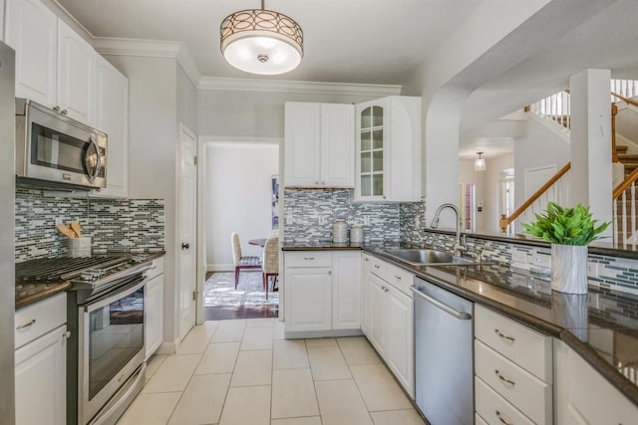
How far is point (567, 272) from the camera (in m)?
1.305
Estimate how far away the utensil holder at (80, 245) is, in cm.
235.2
